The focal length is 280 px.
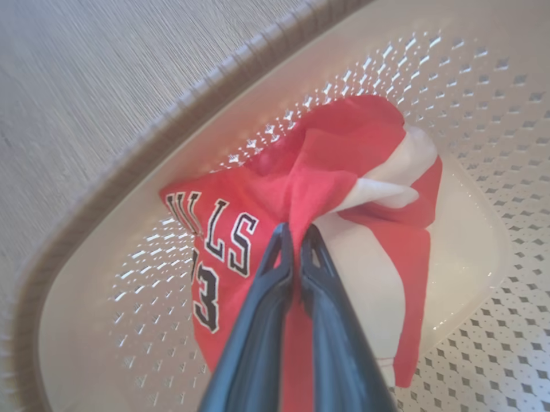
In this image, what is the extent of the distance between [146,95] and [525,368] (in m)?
0.357

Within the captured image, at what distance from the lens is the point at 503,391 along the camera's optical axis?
6.27 inches

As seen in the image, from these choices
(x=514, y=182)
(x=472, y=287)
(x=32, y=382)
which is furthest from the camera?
(x=472, y=287)

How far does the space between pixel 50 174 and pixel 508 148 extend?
368 mm

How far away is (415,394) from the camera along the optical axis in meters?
0.200

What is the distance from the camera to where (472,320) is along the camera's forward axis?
208 millimetres

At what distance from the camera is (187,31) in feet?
0.841

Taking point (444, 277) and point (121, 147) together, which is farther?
point (121, 147)

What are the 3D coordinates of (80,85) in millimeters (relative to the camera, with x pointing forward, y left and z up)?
(271, 180, 112)

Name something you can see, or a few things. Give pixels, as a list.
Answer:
- lettered jersey (227, 246)

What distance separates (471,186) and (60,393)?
10.64 inches

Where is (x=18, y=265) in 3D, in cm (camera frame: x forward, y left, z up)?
(28.4, 24.3, -5.6)

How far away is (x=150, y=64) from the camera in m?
0.262

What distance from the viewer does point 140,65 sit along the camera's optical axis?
26.3 cm

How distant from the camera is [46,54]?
0.276 m

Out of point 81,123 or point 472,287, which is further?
point 81,123

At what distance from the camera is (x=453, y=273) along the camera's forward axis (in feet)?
0.714

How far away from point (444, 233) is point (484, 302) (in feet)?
0.209
